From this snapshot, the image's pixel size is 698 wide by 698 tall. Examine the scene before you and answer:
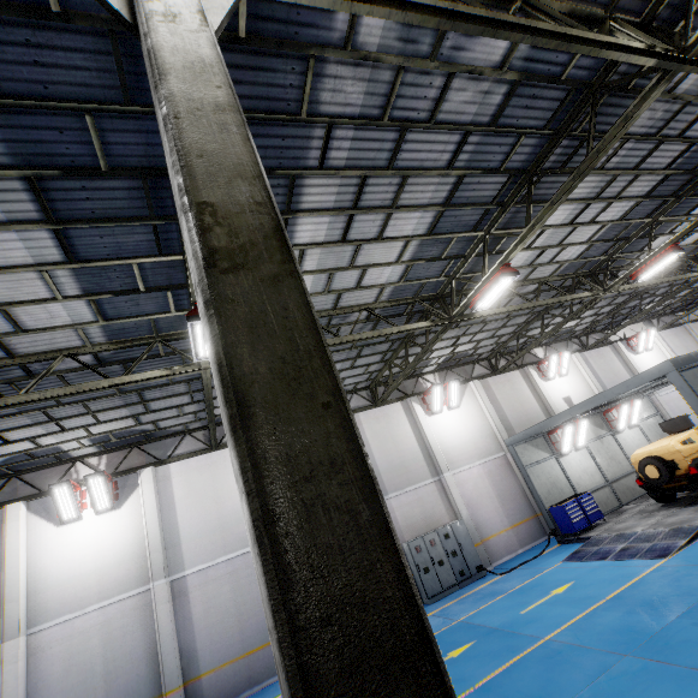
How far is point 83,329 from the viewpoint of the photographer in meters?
8.50

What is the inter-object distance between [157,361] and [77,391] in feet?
7.74

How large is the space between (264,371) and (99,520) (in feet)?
52.9

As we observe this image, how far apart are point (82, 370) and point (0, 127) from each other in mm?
6386

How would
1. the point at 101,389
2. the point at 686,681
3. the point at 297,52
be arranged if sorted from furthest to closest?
1. the point at 101,389
2. the point at 686,681
3. the point at 297,52

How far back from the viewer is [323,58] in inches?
209

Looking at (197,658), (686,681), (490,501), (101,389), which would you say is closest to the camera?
(686,681)

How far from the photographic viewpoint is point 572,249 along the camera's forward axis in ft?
43.9

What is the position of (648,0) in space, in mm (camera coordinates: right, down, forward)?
(4874, -5673, 6168)

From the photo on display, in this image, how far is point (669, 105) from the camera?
8548 millimetres

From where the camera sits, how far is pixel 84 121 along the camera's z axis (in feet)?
16.4

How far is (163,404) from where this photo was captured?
1313 centimetres

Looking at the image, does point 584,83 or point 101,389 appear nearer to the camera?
point 584,83

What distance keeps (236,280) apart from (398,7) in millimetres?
4231

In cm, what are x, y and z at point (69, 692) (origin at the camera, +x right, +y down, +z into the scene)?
(-826, 1015, 1152)

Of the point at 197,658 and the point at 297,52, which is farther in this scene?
the point at 197,658

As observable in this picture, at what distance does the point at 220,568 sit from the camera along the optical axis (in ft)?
45.7

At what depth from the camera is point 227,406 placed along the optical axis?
135 centimetres

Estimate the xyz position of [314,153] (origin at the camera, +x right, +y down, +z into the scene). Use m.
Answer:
(-0.59, -3.36, 6.56)

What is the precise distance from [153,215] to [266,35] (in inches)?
129

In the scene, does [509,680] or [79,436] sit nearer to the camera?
[509,680]

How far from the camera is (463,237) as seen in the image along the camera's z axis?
1040 cm

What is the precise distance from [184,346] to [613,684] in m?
11.1
